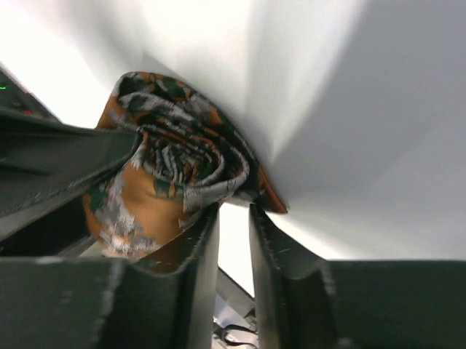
Measured at the fingertips, my distance to the tight coil seen at (171, 156) is 4.0 cm.
